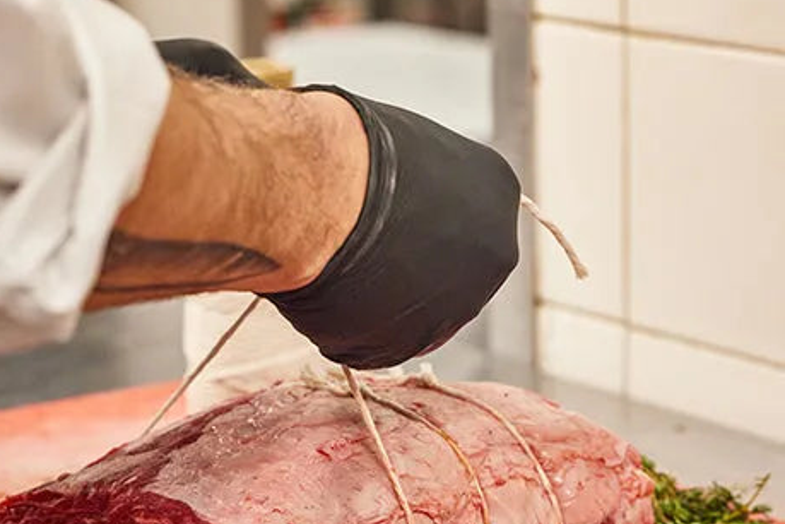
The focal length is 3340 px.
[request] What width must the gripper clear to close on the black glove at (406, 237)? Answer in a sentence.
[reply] I'd say 0.1 metres.
